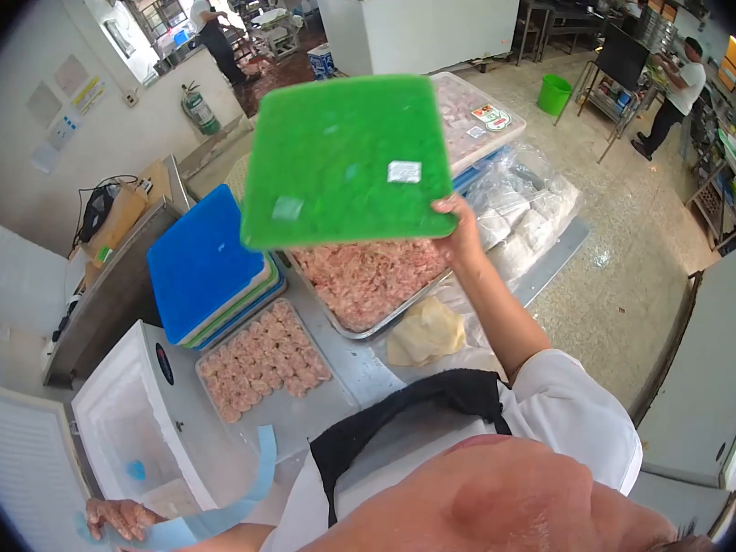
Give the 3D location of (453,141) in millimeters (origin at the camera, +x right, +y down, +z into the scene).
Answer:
(182, -287, 536)

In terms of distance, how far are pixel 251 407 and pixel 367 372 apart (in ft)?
0.916

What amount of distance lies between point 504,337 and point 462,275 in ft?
0.356

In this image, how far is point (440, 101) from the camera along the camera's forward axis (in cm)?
59.7

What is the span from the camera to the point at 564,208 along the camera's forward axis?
0.535m

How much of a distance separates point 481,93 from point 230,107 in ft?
7.271

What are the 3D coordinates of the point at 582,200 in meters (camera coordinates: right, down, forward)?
(0.559, -0.199, 0.565)

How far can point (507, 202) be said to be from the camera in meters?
0.570

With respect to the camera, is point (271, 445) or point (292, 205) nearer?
point (292, 205)

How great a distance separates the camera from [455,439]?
228mm

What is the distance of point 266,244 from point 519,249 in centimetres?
47.4

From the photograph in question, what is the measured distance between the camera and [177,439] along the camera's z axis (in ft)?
1.483

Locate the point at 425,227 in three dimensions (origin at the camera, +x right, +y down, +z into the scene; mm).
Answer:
(73, -61, 351)

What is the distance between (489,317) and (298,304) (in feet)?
1.318

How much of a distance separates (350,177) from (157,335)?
68.6 centimetres

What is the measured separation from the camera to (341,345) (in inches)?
22.89

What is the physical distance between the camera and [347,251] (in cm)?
56.8

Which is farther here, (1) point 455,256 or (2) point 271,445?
(2) point 271,445

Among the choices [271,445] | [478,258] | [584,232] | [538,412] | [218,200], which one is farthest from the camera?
[584,232]

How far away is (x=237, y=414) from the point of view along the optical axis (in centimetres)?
52.8

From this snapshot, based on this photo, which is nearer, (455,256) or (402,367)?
(455,256)

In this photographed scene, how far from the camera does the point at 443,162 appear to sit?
1.185 feet

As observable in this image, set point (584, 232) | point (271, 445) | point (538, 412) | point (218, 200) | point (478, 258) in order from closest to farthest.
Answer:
1. point (538, 412)
2. point (478, 258)
3. point (271, 445)
4. point (218, 200)
5. point (584, 232)
